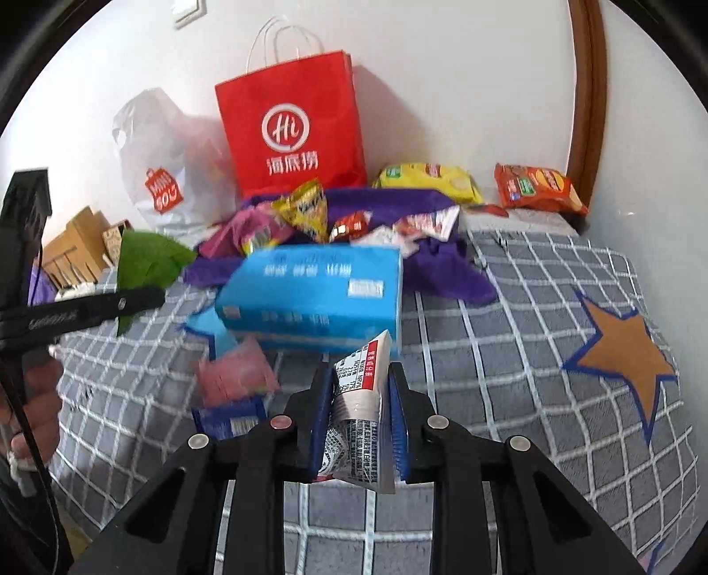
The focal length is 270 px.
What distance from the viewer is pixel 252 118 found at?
1.166ft

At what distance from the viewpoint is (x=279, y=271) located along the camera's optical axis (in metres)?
0.23

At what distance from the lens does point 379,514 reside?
0.430 feet

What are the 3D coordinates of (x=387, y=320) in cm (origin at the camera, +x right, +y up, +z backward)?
(1.9, -1.3, -18.7)

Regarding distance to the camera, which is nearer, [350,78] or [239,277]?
[239,277]

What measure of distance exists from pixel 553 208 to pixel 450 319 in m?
0.38

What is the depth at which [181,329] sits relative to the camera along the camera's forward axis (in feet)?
0.89

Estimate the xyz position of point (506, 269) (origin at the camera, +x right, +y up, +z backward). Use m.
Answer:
(0.173, 0.038, -0.286)

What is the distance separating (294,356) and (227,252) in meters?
0.16

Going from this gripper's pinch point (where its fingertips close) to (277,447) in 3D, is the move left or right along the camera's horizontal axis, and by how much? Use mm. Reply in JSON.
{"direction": "left", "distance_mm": 24}

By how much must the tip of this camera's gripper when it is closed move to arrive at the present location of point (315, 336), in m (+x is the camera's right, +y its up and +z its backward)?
(-0.036, 0.009, -0.086)

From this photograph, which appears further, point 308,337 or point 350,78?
point 350,78

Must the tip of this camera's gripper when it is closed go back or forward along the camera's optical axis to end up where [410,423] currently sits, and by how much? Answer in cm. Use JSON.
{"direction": "back", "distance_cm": 5.6}

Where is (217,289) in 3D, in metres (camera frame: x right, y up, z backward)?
(-0.179, 0.015, -0.313)

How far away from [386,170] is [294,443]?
0.46 meters

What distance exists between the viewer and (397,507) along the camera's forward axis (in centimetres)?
13.3

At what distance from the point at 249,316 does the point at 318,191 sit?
0.19m

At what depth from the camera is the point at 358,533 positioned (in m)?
0.12

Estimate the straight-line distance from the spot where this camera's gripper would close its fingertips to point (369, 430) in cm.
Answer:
4.1

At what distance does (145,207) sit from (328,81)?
17.72 inches

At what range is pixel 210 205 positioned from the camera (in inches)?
17.72

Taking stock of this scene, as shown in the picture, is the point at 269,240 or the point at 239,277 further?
the point at 269,240

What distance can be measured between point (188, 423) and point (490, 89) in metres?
0.67

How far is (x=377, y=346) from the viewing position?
0.378ft

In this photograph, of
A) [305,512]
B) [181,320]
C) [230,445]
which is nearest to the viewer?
[230,445]

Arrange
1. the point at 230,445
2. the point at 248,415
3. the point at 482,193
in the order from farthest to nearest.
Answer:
the point at 482,193 > the point at 248,415 > the point at 230,445

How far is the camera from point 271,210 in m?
0.33
